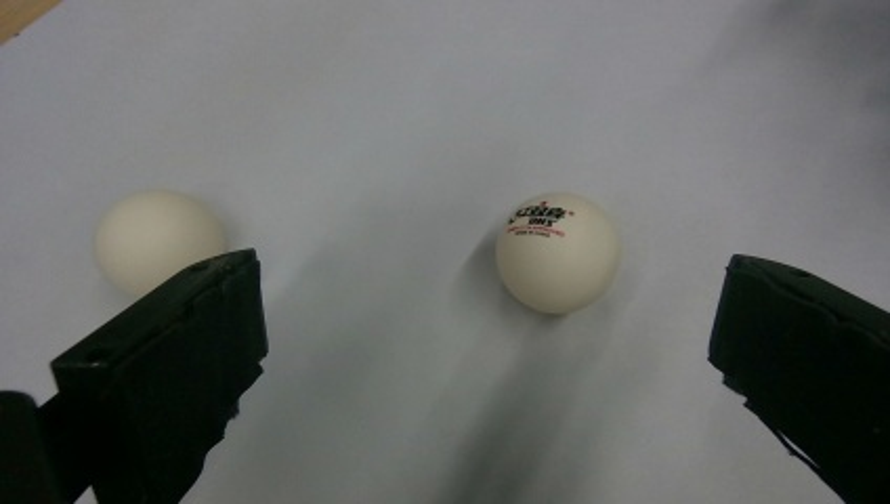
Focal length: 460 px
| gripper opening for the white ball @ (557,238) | 1.4 inches |
